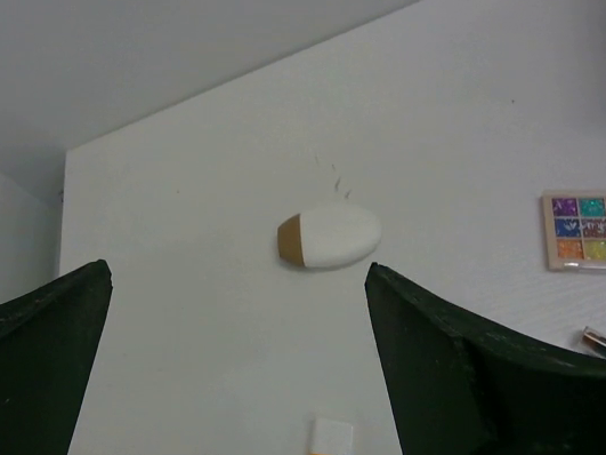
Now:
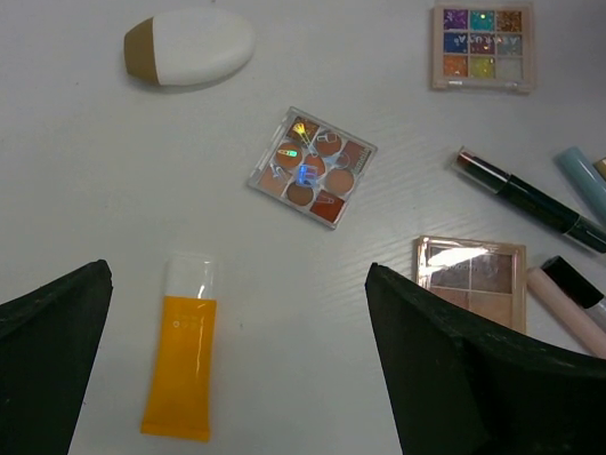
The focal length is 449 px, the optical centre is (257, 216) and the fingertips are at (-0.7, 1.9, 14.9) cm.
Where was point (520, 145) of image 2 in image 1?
out of view
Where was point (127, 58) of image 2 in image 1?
[279, 245]
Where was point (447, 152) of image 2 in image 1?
[571, 331]
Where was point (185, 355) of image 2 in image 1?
out of view
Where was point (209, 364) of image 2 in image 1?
out of view
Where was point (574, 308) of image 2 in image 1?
out of view
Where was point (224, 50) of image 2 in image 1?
[357, 239]
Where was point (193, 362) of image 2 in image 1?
out of view
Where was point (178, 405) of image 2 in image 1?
out of view
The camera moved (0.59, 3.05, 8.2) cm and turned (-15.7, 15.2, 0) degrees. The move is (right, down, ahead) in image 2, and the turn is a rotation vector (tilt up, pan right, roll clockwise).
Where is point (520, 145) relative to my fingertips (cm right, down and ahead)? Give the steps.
Match in image 1: out of view, so can't triangulate
Estimated depth: about 31.2 cm
Right of the camera: about 18.5 cm
Down from the camera: about -5.0 cm
Offset = (right, down, depth) - fingertips = (18.5, -5.0, 31.2) - (-0.7, 1.9, 14.9) = (19.2, -6.9, 16.3) cm
Would the fingertips close on that exact spot? no
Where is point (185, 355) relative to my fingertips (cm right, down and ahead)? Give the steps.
Match in image 1: out of view, so can't triangulate
Estimated depth: about 28.9 cm
Right of the camera = (x - centre x) * depth / focal length = (185 - 257) * 28.9 / 449 = -4.6 cm
Down from the camera = (y - centre y) * depth / focal length = (355 - 216) * 28.9 / 449 = 8.9 cm
Offset = (right, down, depth) - fingertips = (-4.6, 8.9, 28.9) - (-0.7, 1.9, 14.9) = (-3.9, 7.0, 14.0) cm
Would the fingertips close on that exact spot? no
